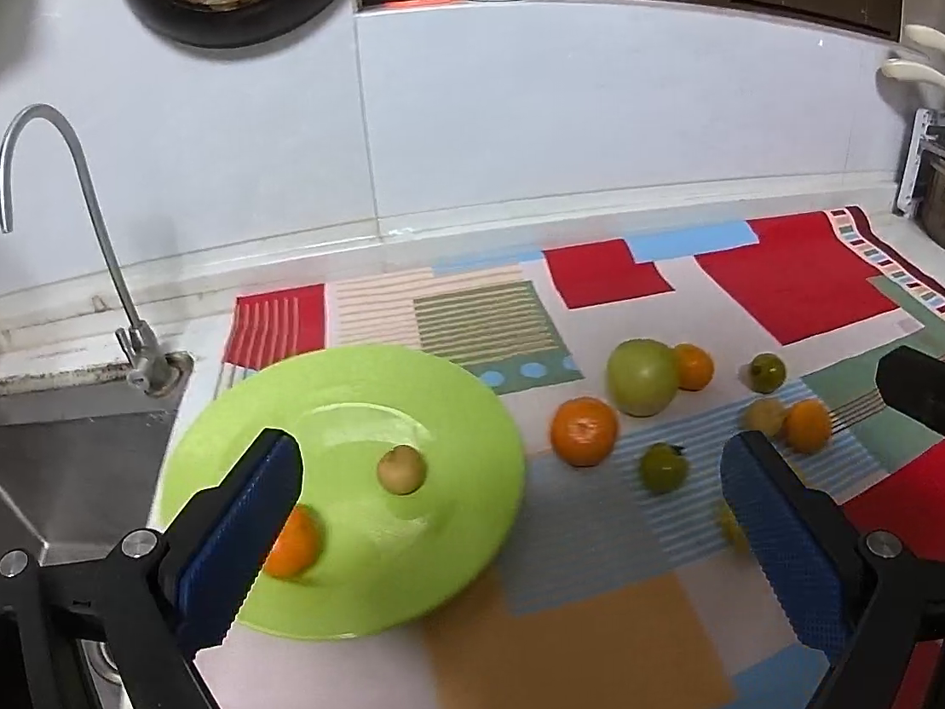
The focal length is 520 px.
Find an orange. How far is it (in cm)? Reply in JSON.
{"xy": [581, 424], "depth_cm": 28.9}
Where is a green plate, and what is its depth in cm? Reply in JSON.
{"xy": [396, 556], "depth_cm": 24.3}
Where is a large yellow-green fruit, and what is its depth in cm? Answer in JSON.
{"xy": [642, 367], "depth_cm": 31.6}
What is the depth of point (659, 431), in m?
0.32
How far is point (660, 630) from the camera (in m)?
0.21
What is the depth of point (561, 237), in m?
0.51
